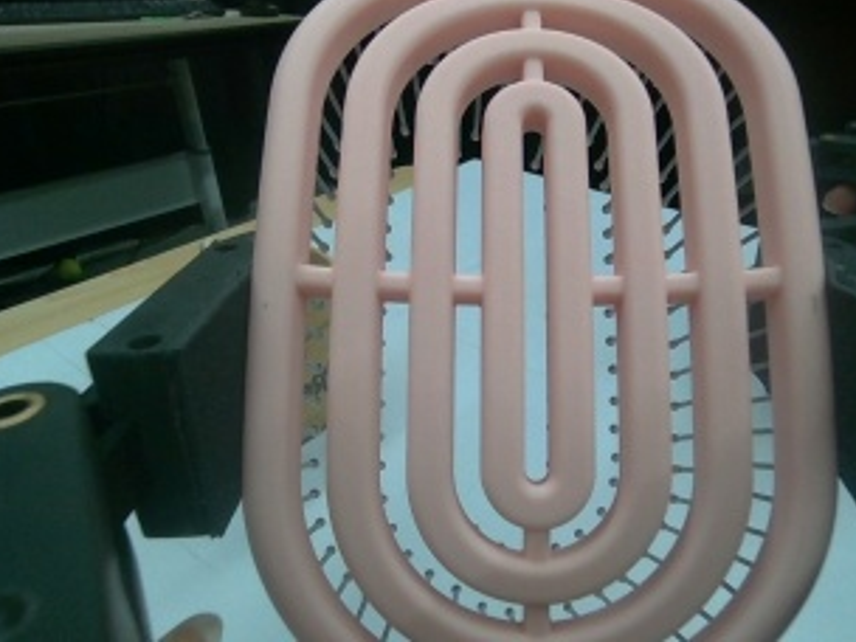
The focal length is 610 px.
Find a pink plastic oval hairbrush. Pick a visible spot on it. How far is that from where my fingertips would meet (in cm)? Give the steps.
Where the fingertips would meet: at (521, 278), depth ≈ 10.8 cm
Pink plastic oval hairbrush: at (511, 561), depth ≈ 7.1 cm
Ahead = object depth - fingertip depth = 7.1 - 10.8 = -3.7 cm
Right of the fingertips ≈ -0.3 cm
Down from the fingertips ≈ 3.4 cm
Straight-line distance = sqrt(ahead^2 + right^2 + down^2) = sqrt((-3.7)^2 + (-0.3)^2 + 3.4^2) = 5.0 cm
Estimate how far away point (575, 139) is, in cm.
8.0
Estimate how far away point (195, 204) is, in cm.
181.0
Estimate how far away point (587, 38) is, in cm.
8.8
